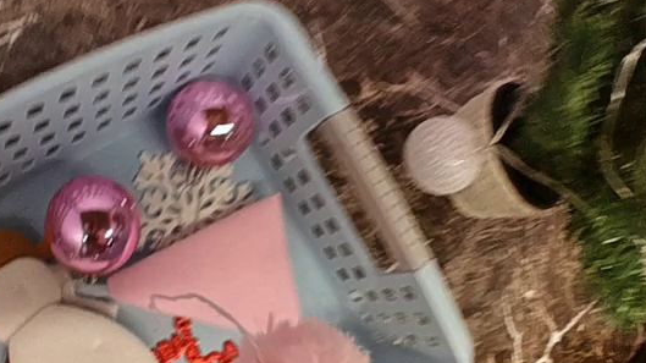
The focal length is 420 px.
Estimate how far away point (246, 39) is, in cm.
18.7
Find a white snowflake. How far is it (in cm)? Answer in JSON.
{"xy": [185, 198], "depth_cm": 22.4}
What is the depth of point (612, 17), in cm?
13.9
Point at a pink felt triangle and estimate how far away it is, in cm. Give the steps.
Pixel: (233, 263)
Edge pixels: (123, 304), (288, 257)
Span in the image = √((288 - 123)² + (304 - 257)²) = 172 px
Physical span ≈ 9.3 cm
Depth = focal length · physical span / span in the image = 420 · 9.3 / 172 = 22.7 cm
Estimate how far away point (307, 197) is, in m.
0.220
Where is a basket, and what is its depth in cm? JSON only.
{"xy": [87, 116], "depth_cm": 17.8}
